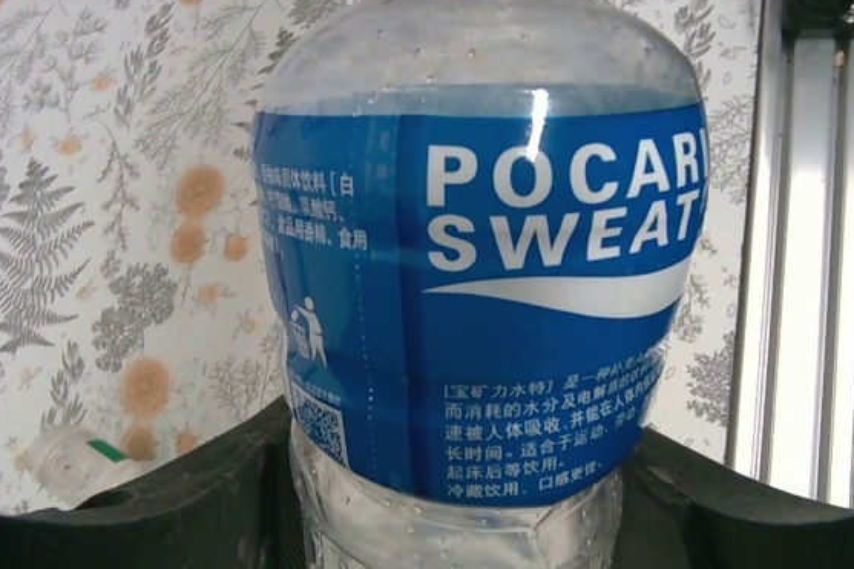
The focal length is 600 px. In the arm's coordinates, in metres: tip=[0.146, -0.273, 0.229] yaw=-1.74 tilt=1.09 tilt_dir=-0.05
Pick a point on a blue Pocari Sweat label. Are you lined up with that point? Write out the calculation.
Blue Pocari Sweat label: at (476, 273)
Where the gripper would land if lowered straight down: (449, 388)
Gap right in the picture ≈ 0.024 m
Gap up in the picture ≈ 0.004 m
Picture right, in the arm's axes = (cos(yaw), sin(yaw)) = (cos(-1.74), sin(-1.74)) = (-0.168, -0.986)
Picture up, in the arm's axes = (-sin(yaw), cos(yaw)) = (0.986, -0.168)
Move = gap right · picture right + gap up · picture up = 0.024 · (-0.168, -0.986) + 0.004 · (0.986, -0.168) = (0.000, -0.024) m
Goal = tip + move = (0.146, -0.273) + (0.000, -0.024) = (0.146, -0.297) m
Distance to move = √(0.000² + (-0.024)²) = 0.024 m
Lined up (within 0.02 m)? 0.024 ≥ 0.02, so no
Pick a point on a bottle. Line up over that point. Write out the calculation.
Bottle: at (71, 463)
Where the gripper would land if lowered straight down: (449, 388)
Gap right in the picture ≈ -0.277 m
Gap up in the picture ≈ -0.030 m
Picture right, in the arm's axes = (cos(yaw), sin(yaw)) = (cos(-1.74), sin(-1.74)) = (-0.168, -0.986)
Picture up, in the arm's axes = (-sin(yaw), cos(yaw)) = (0.986, -0.168)
Move = gap right · picture right + gap up · picture up = -0.277 · (-0.168, -0.986) + (-0.030) · (0.986, -0.168) = (0.017, 0.278) m
Goal = tip + move = (0.146, -0.273) + (0.017, 0.278) = (0.163, 0.005) m
Distance to move = √(0.017² + 0.278²) = 0.279 m
Lined up before the move (within 0.02 m)? 0.279 ≥ 0.02, so no
